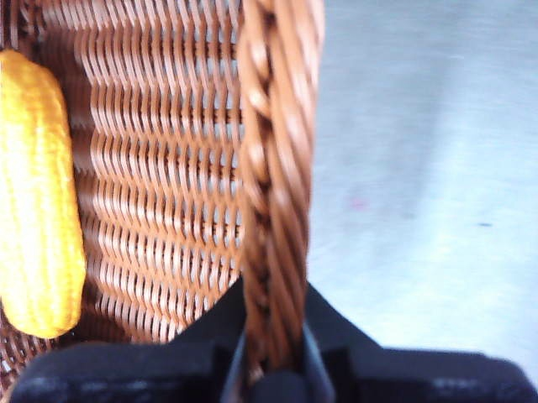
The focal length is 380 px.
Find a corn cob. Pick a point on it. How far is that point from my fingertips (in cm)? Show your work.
Where the fingertips would meet: pixel (275, 273), depth ≈ 13.4 cm
Corn cob: pixel (38, 192), depth ≈ 19.0 cm
Forward = object depth − fingertip depth = 19.0 − 13.4 = 5.6 cm
Right of the fingertips ≈ -11.8 cm
Down from the fingertips ≈ -3.0 cm
Total distance = √(forward² + right² + down²) = √(5.6² + (-11.8)² + (-3.0)²) = 13.4 cm
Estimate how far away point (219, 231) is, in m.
0.176
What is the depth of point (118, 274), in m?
0.205
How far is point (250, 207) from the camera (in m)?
0.087
